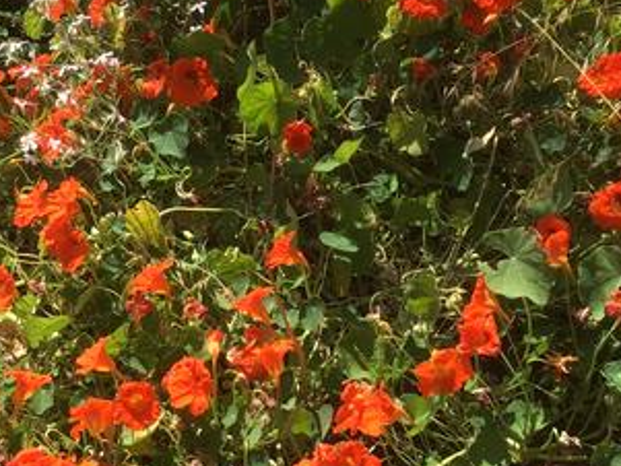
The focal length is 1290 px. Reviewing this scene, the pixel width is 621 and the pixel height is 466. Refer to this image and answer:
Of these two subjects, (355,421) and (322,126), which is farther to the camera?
(322,126)

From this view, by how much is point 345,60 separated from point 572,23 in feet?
1.36

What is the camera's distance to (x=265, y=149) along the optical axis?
8.14 ft

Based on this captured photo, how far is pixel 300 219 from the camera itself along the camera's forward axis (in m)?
2.36

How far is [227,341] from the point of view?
2.19 meters

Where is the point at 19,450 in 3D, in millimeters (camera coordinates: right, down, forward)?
(-488, 366, 2142)

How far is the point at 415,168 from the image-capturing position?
7.77 feet

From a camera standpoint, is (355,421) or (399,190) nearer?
(355,421)

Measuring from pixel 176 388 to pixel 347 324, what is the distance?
1.18ft

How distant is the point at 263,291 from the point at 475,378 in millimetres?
359

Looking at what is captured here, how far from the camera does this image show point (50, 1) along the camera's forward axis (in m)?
2.64

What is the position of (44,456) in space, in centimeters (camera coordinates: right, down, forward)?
(-39, 33, 187)

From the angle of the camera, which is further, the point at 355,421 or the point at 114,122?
the point at 114,122

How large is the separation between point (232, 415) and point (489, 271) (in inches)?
18.7

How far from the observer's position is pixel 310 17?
7.88 ft

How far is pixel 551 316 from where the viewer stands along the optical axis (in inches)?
85.8

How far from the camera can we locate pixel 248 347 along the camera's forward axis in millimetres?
2003

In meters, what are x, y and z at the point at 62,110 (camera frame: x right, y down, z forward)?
(-0.47, -0.23, 2.43)

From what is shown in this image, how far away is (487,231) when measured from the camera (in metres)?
2.19

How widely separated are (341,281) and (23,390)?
0.58m

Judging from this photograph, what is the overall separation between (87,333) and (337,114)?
604mm
